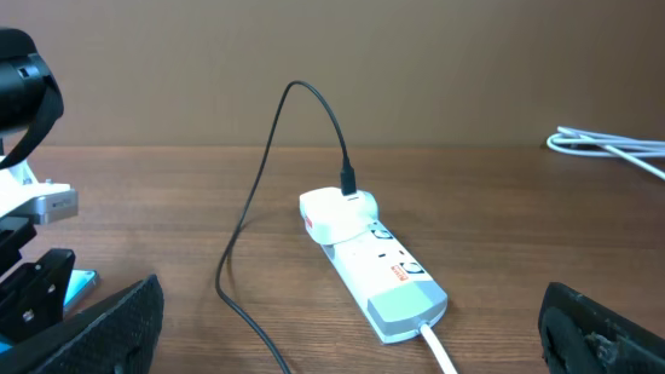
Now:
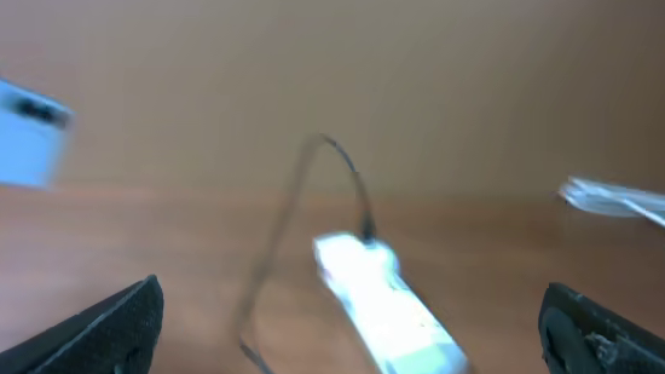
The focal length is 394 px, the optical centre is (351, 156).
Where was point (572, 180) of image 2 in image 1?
[553, 126]
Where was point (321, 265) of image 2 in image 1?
[305, 218]
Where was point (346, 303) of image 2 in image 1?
[329, 253]
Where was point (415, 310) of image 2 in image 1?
[397, 254]
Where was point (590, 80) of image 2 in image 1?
[572, 21]
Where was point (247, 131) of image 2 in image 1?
[222, 85]
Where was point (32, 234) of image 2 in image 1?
hidden
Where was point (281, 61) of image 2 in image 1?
[252, 9]
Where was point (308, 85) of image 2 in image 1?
[283, 34]
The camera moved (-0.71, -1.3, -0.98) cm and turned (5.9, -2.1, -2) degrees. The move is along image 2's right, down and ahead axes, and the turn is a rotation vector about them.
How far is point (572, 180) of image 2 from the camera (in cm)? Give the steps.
Match in image 1: (553, 126)
Lens distortion: small
Corrected for the turn = (553, 126) rotated by (-5.9, 2.1, 2) degrees = (571, 174)
Parallax in y = 174 - 180 = -6 px, too small to triangulate
Depth by eye ≈ 65.0 cm
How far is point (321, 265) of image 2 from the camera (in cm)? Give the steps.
Match in image 1: (305, 218)
Lens distortion: small
Corrected for the turn = (305, 218) rotated by (-5.9, 2.1, 2) degrees = (316, 259)
Parallax in y = 259 - 265 = -6 px, too small to triangulate
Depth by eye ≈ 46.7 cm
